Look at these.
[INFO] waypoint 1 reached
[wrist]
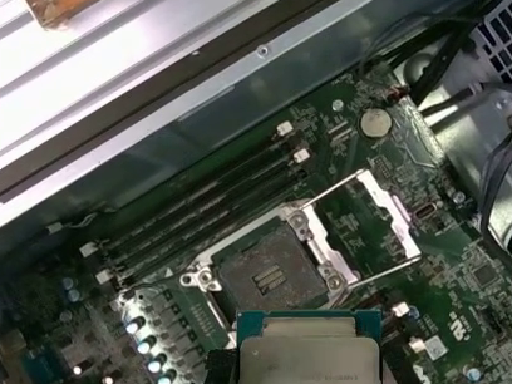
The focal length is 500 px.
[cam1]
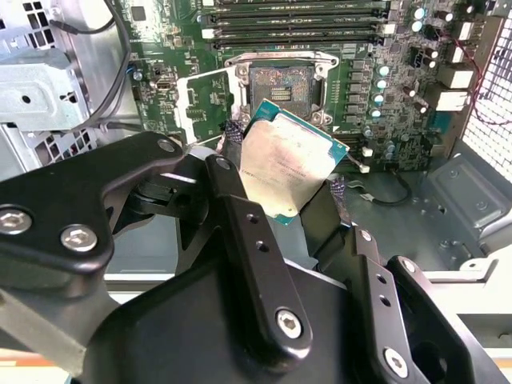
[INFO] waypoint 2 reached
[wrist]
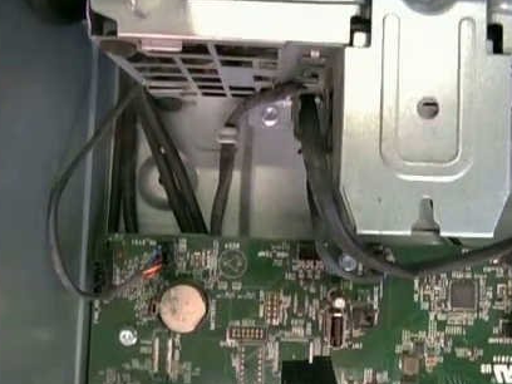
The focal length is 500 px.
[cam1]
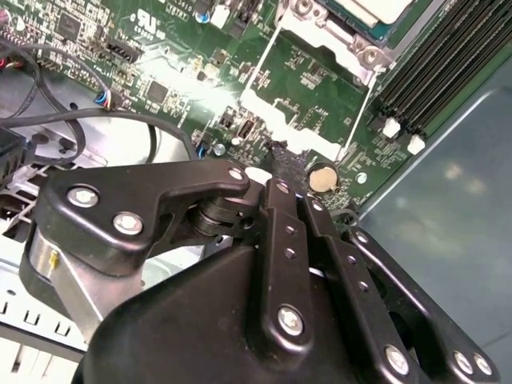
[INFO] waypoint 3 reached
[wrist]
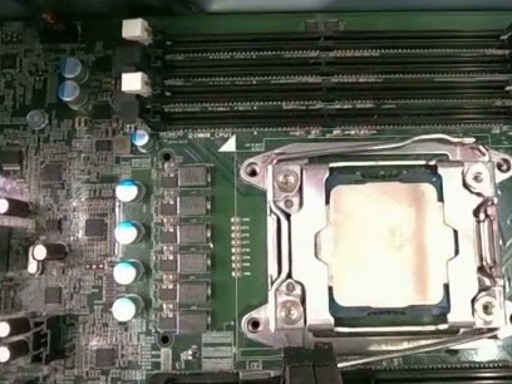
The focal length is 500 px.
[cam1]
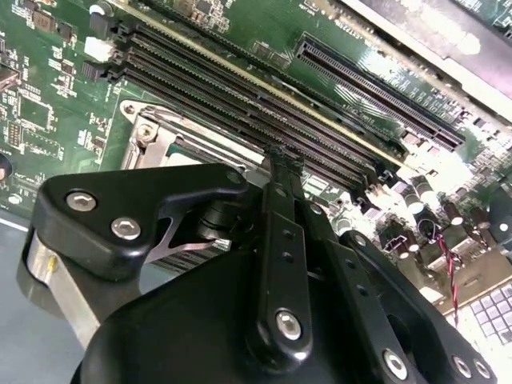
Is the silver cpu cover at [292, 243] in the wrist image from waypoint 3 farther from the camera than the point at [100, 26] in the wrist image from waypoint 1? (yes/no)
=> No.
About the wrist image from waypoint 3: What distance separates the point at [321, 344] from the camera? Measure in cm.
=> 17.1
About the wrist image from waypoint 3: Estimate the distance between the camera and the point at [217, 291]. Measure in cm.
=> 18.1
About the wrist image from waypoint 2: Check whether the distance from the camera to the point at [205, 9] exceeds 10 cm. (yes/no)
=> Yes.
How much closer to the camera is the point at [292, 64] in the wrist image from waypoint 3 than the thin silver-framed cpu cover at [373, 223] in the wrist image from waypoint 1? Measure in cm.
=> 14.1
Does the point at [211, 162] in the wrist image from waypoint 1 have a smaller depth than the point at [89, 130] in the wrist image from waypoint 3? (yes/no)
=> No.
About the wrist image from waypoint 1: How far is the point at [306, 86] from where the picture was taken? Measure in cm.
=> 31.6
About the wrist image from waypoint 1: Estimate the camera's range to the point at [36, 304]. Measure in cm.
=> 33.8
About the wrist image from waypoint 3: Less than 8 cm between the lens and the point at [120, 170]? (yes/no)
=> No.
